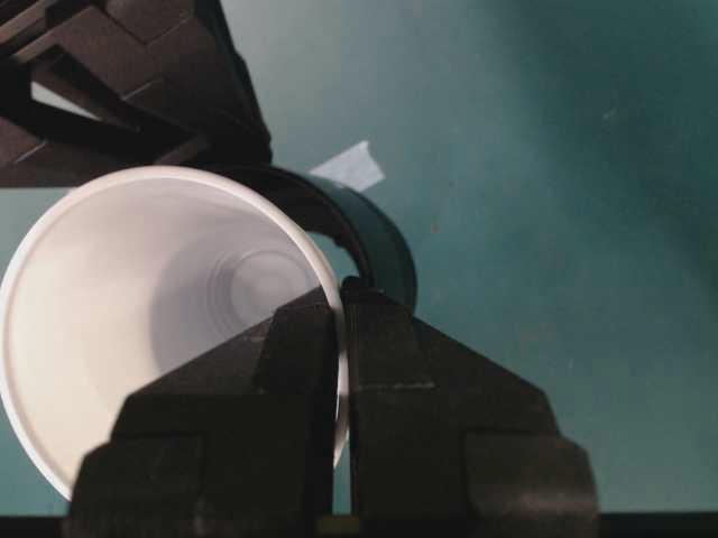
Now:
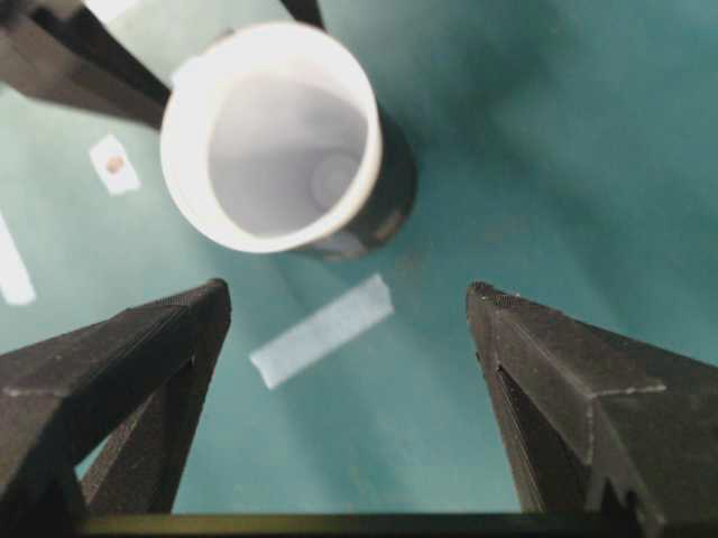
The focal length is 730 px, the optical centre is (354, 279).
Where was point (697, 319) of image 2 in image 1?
out of view
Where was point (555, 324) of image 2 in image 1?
on the gripper
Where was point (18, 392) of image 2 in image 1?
on the gripper
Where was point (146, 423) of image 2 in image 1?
on the gripper
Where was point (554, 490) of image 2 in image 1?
on the gripper
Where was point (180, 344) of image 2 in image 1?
on the gripper
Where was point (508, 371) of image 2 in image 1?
on the gripper
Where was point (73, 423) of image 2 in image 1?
on the gripper
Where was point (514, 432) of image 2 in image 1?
on the gripper
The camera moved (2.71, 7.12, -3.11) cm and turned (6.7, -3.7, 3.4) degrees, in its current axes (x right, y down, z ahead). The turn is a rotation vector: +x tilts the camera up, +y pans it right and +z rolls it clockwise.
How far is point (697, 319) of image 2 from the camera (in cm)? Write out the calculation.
Same point in image 1: out of view, so can't triangulate
Estimated depth ≈ 28.3 cm
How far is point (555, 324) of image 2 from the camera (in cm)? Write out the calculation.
Same point in image 1: it moves with the camera, so can't triangulate
Estimated depth ≈ 11.8 cm
